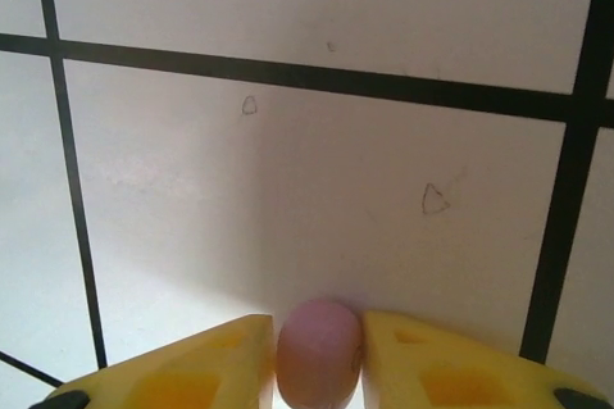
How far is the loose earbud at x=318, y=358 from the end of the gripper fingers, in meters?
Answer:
0.008 m
